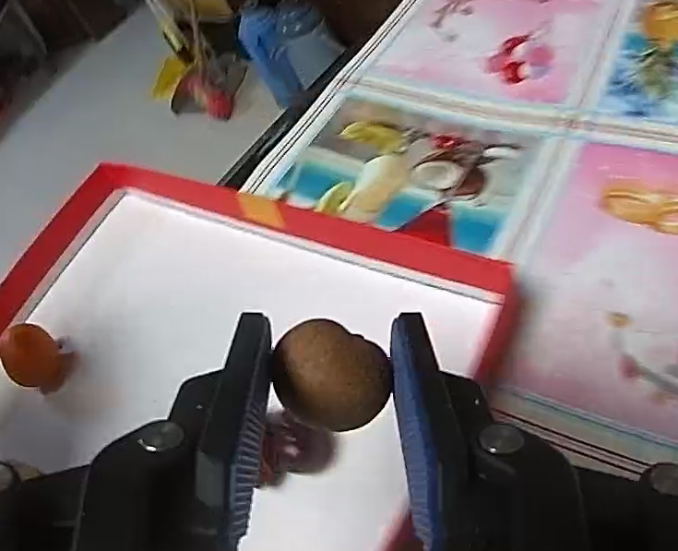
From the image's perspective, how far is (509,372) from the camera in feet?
0.659

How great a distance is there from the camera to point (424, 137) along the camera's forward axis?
0.290 m

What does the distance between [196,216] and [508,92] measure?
0.183 meters

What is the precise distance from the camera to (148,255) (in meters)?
0.298

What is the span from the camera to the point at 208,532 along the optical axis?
70 mm

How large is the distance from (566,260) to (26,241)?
2225mm

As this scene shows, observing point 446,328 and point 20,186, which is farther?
point 20,186

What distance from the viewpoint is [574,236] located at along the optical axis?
221 mm

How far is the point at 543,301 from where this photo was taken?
0.211m

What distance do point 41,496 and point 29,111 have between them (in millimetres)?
3536

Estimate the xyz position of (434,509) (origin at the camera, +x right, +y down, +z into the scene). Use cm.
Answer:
(1.3, 3.3, 7.3)

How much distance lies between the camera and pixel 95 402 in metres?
0.249

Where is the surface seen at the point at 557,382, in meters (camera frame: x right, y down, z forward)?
(0.077, 0.040, 0.191)

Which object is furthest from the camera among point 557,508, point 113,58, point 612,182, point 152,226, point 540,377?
point 113,58

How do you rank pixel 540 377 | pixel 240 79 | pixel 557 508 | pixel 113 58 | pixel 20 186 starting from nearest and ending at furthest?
1. pixel 557 508
2. pixel 540 377
3. pixel 240 79
4. pixel 20 186
5. pixel 113 58

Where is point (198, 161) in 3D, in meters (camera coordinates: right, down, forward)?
(-0.466, -0.370, 1.816)

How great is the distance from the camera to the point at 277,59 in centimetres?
156.7

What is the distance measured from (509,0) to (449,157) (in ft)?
0.478

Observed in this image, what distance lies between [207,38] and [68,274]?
6.515ft

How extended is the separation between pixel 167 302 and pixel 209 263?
0.029m

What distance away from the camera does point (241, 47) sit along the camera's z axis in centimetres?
200.5

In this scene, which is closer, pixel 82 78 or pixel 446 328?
pixel 446 328

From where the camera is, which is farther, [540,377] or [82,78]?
[82,78]
